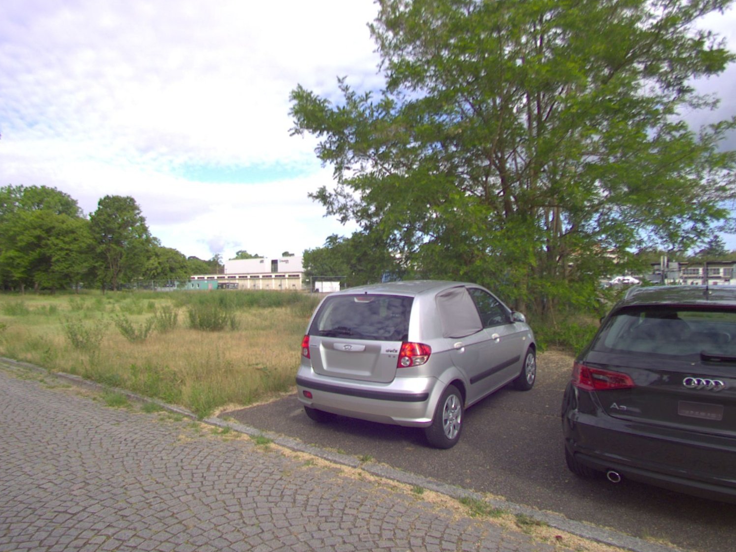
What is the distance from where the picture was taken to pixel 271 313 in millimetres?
21752

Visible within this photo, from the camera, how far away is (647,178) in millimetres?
9560

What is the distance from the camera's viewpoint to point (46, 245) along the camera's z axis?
5798 centimetres

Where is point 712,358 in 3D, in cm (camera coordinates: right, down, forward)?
(201, 47, 307)

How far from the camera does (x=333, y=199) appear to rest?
38.2 feet

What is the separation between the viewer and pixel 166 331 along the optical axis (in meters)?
13.5

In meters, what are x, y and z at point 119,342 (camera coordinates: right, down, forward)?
(-6.41, 1.67, 12.10)

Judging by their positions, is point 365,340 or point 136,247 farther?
point 136,247

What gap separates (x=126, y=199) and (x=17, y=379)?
171 feet

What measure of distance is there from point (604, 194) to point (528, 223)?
6.54 feet

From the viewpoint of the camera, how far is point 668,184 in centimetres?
864

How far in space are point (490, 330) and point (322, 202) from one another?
716cm

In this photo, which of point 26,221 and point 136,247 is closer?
point 136,247

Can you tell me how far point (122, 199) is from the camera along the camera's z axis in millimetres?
53909

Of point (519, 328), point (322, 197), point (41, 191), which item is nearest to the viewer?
point (519, 328)

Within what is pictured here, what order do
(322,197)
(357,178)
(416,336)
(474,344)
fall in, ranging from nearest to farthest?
(416,336) < (474,344) < (357,178) < (322,197)

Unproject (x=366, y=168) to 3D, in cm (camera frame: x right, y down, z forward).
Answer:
(-4, -201, 941)

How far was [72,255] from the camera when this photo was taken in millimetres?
54749

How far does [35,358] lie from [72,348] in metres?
1.05

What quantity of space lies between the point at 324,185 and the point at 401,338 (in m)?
7.78

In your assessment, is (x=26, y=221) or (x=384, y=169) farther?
(x=26, y=221)

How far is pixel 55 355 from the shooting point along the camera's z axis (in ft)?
30.0

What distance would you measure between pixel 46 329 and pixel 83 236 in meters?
45.3
